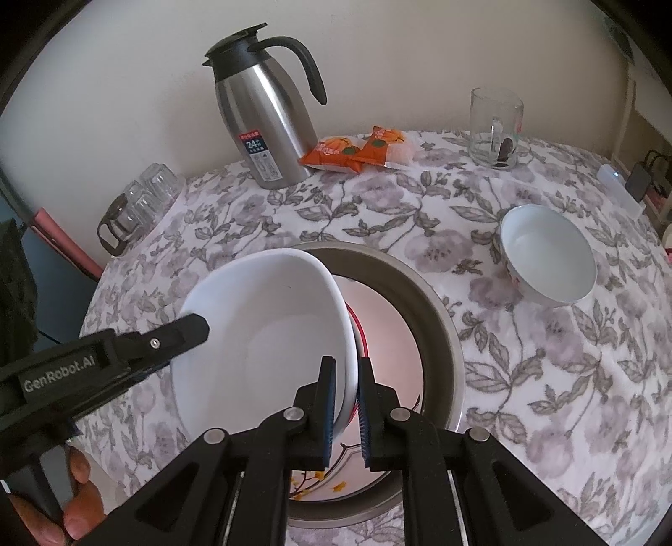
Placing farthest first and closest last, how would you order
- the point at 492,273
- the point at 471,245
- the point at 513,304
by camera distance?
the point at 471,245, the point at 492,273, the point at 513,304

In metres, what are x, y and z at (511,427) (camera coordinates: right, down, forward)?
(0.148, 0.114, 0.166)

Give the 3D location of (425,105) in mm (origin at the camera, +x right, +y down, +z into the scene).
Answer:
(160, -360, 372)

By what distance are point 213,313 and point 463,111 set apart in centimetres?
52.9

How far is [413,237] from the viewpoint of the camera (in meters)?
0.28

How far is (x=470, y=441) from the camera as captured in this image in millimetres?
61

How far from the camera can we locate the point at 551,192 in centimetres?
26.2

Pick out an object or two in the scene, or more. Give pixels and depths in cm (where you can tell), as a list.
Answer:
- round steel pan [436,328]: 17.2 cm
- glass mug [495,126]
- small white bowl [545,256]: 21.6 cm
- deep white dish [269,328]: 16.7 cm
- glass pot [122,219]
- steel thermos jug [265,122]: 29.0 cm

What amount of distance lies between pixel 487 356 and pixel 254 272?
0.665 feet

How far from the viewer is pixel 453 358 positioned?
15.8 centimetres

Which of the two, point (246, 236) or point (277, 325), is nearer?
point (277, 325)

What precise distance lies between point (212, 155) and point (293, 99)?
1.075 feet

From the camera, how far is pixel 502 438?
164 millimetres

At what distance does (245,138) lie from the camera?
1.009 feet

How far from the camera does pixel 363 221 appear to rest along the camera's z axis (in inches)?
12.28

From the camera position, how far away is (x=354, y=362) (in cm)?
10.3

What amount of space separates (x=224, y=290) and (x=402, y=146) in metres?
0.32

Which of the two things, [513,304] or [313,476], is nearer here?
[313,476]
